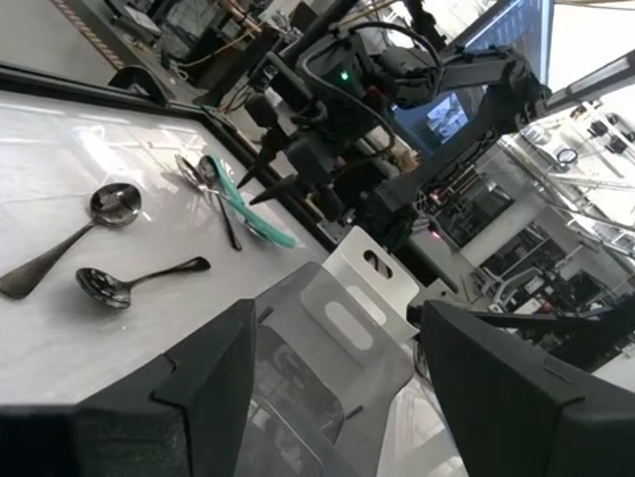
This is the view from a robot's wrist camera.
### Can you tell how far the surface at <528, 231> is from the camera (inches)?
Around 157.0 in

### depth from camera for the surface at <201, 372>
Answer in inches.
Around 2.6 in

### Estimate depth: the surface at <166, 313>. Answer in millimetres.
Around 335 mm

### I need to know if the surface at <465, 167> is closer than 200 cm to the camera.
Yes

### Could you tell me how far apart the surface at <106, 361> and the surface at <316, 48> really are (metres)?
Around 0.398 m

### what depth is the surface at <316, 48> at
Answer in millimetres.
Around 495 mm

